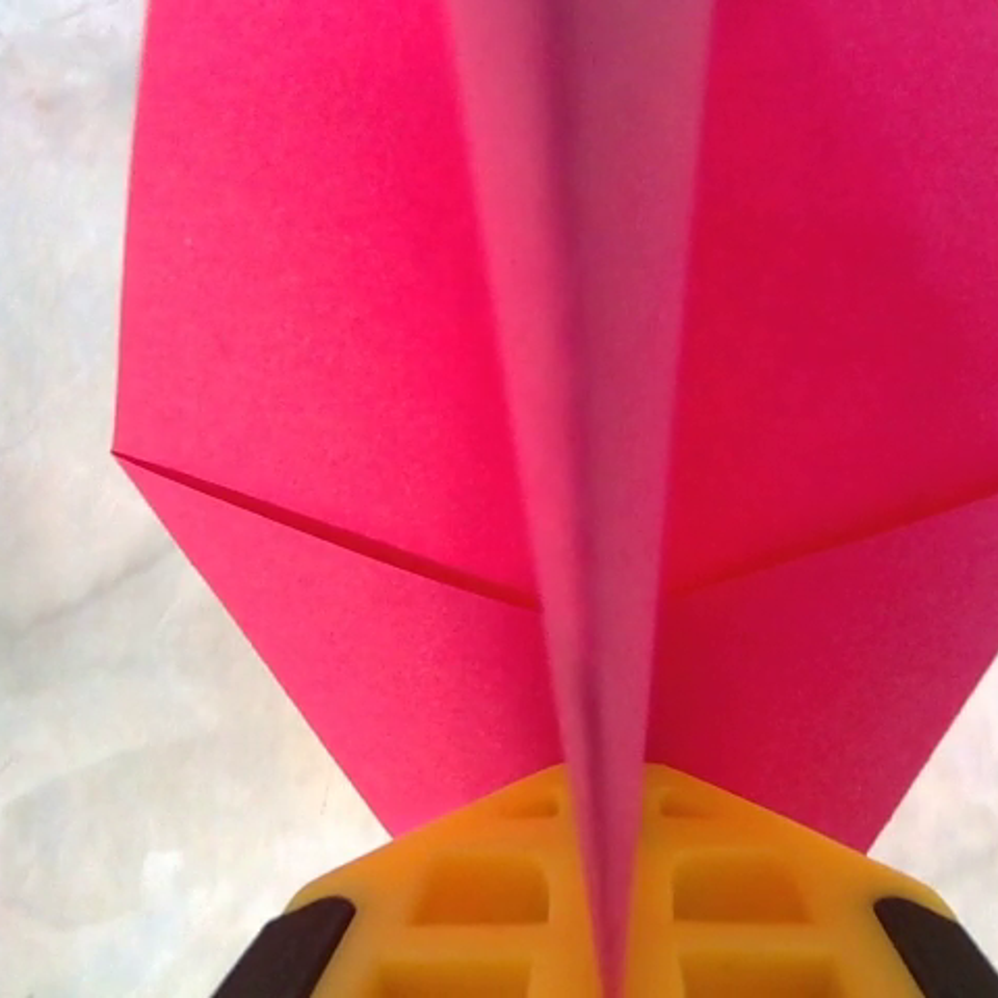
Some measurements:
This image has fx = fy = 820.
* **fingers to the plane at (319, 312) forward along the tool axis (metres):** 0.06
